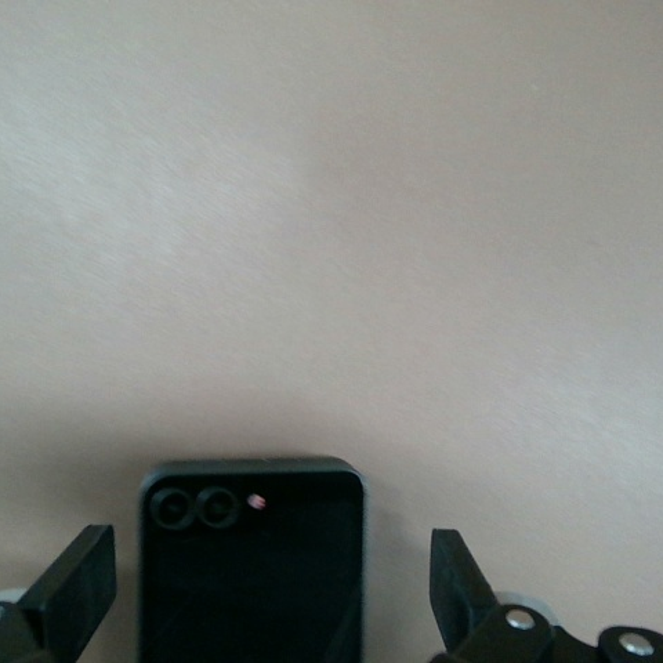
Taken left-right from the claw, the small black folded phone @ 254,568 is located 6 mm to the left.
